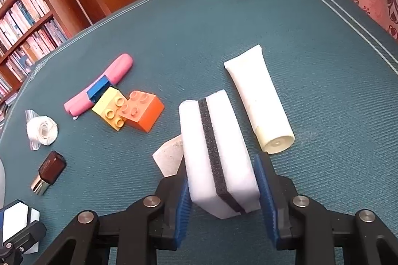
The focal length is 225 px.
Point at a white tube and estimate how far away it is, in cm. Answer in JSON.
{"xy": [258, 99], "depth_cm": 15.5}
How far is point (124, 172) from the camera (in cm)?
17.7
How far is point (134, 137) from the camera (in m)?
0.200
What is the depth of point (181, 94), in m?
0.217
